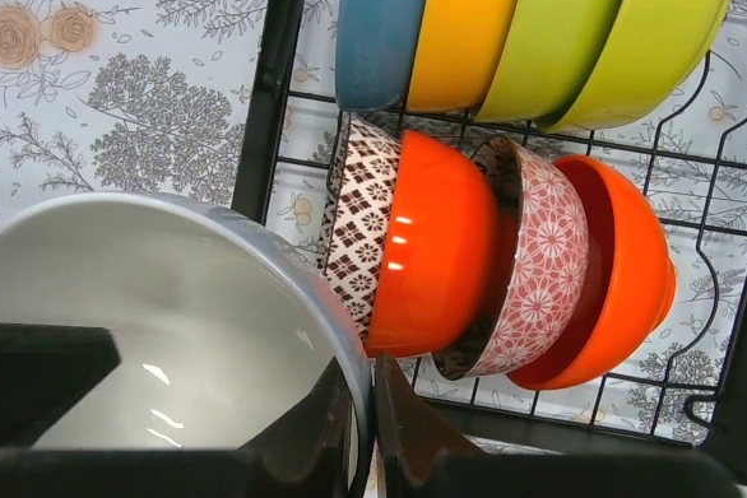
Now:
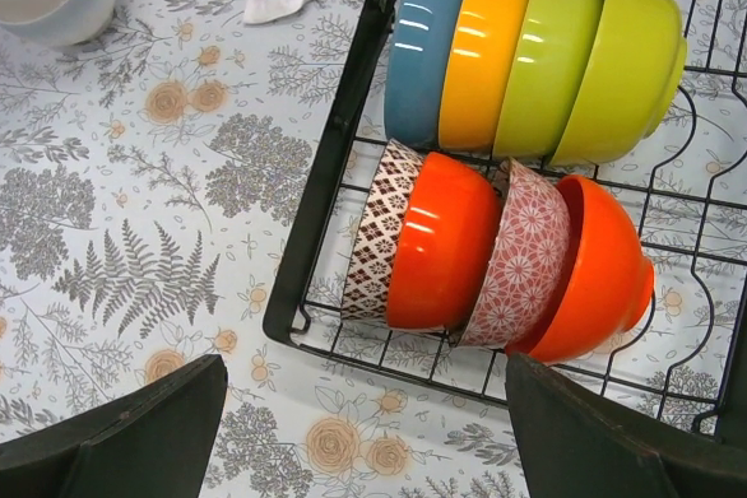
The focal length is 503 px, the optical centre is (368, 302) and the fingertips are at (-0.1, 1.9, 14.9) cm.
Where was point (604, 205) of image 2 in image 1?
[631, 202]
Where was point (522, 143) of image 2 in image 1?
[515, 107]
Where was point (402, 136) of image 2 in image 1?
[357, 103]
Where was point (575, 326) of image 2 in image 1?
[597, 355]
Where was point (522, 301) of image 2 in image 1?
[537, 338]
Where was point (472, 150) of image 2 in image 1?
[446, 111]
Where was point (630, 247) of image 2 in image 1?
[659, 253]
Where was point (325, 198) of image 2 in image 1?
[261, 176]
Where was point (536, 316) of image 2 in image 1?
[548, 347]
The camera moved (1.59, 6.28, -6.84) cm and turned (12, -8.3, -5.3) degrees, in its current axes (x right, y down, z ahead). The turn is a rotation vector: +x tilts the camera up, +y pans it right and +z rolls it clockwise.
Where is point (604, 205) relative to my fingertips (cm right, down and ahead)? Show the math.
Match in image 1: (631, 202)
Lens distortion: small
With the camera's turn undone = (631, 202) rotated by (-12, 8.3, 5.3) degrees = (731, 334)
Disparity in y = 334 - 205 = 129 px
Pixels from centre = 334 - 302 = 32 px
Depth = (focal length * move down - pixels from centre * move ahead) / disparity = (503 * 6.28 - 32 * (-6.84)) / 129 = (3158.84 - (-218.88)) / 129 = 3377.72 / 129 = 26.2 cm
Right of the camera = (x - centre x) * depth / focal length = (604 - 368) * 26.2 / 503 = 12.3 cm
Down from the camera = (y - centre y) * depth / focal length = (205 - 302) * 26.2 / 503 = -5.1 cm
Offset = (right, down, depth) - fingertips = (12.3, -5.1, 26.2) - (-0.1, 1.9, 14.9) = (12.4, -7.0, 11.3) cm
If I closed now, would that point be between the fingertips? no
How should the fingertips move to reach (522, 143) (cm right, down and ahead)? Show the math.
Match in image 1: (515, 107)
Lens distortion: small
With the camera's turn undone = (515, 107) rotated by (-12, 8.3, 5.3) degrees = (601, 231)
Disparity in y = 231 - 143 = 88 px
Pixels from centre = 231 - 302 = -71 px
Depth = (focal length * move down - pixels from centre * move ahead) / disparity = (503 * 6.28 - (-71) * (-6.84)) / 88 = (3158.84 - 485.64) / 88 = 2673.2 / 88 = 30.4 cm
Right of the camera = (x - centre x) * depth / focal length = (522 - 368) * 30.4 / 503 = 9.3 cm
Down from the camera = (y - centre y) * depth / focal length = (143 - 302) * 30.4 / 503 = -9.6 cm
Offset = (right, down, depth) - fingertips = (9.3, -9.6, 30.4) - (-0.1, 1.9, 14.9) = (9.4, -11.5, 15.5) cm
If I closed now, would that point be between the fingertips? no
